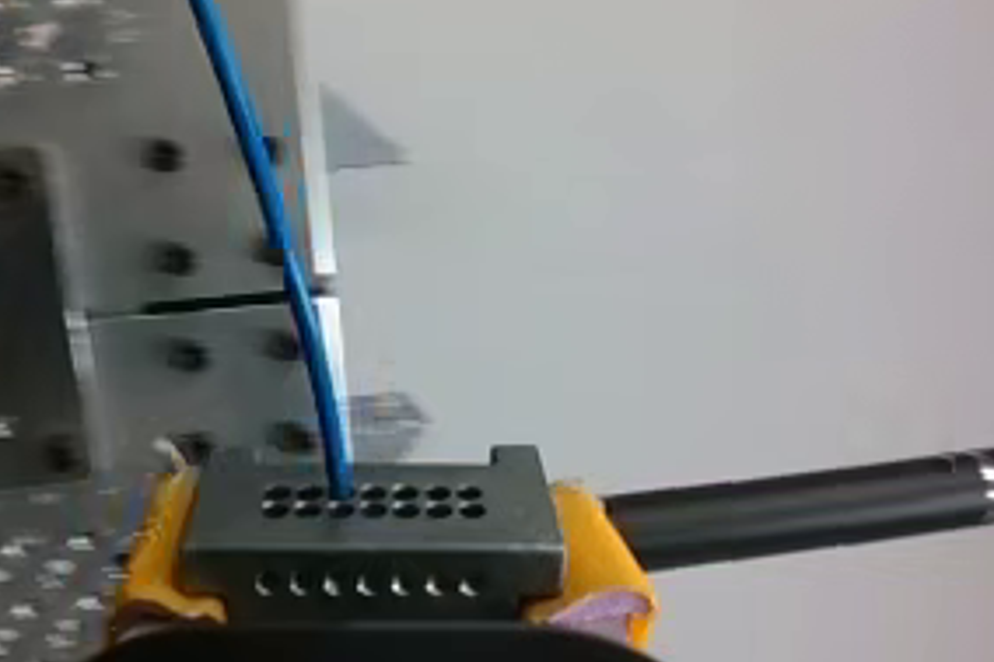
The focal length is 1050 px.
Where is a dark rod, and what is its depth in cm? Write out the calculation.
Location: (757, 516)
Endpoints: (850, 469), (859, 542)
Size in pixels = sqrt((859 - 850)^2 + (542 - 469)^2) = 74 px
Physical size: about 2.8 cm
Depth = focal length * physical size / size in pixels = 1050 * 2.8 / 74 = 39.7 cm
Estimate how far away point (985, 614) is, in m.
0.422
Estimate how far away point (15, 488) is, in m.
0.320
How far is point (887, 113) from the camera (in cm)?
37.1
